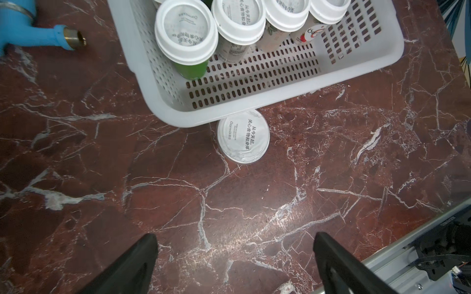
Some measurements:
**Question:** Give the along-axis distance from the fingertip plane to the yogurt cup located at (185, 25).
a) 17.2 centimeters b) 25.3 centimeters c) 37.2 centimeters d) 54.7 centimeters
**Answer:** a

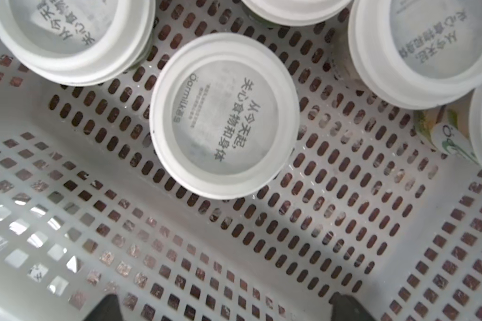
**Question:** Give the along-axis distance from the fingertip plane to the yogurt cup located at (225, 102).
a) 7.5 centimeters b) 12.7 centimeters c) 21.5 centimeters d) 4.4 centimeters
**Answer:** a

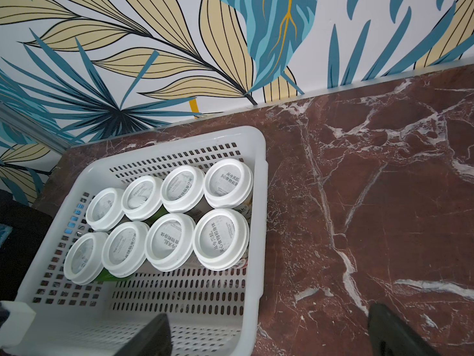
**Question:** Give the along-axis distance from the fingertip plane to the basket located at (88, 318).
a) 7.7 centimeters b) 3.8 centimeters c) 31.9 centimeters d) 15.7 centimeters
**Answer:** d

